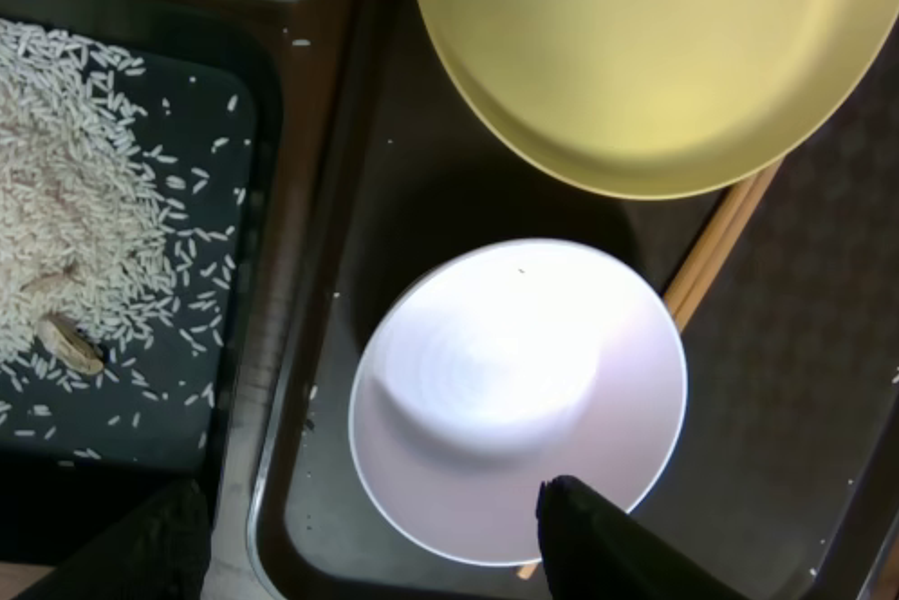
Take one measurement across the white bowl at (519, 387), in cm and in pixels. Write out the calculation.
Physical span ≈ 11.9 cm
Edges: (363, 481), (669, 314)
Apparent span = √((669 − 363)² + (481 − 314)²) = 349 px
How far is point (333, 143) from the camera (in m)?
0.215
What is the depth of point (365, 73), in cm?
21.1
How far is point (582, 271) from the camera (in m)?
0.208
